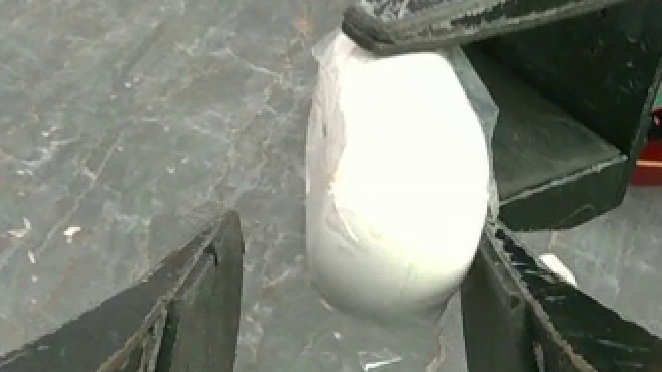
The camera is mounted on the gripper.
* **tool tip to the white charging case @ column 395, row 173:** 0.038 metres
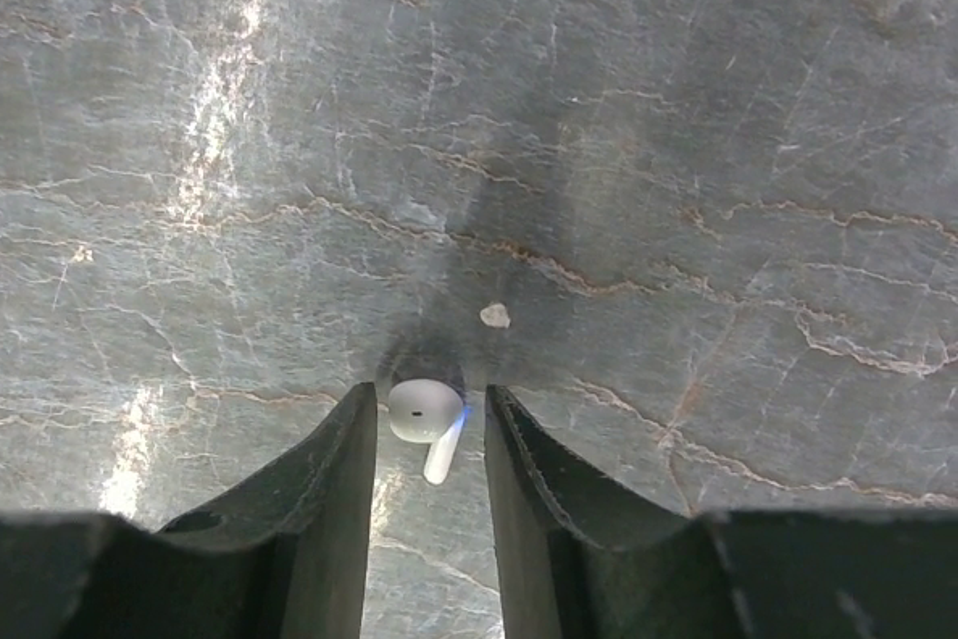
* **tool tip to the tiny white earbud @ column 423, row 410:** 0.003 metres
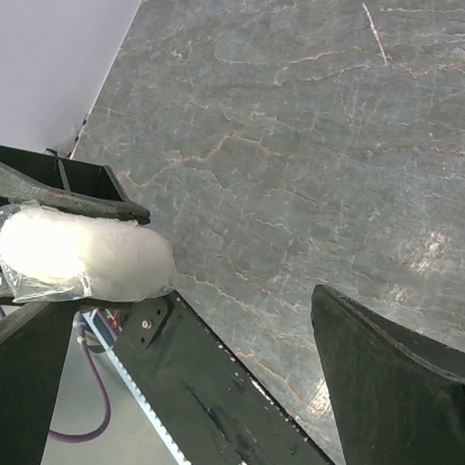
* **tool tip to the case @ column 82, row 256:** 0.041 metres
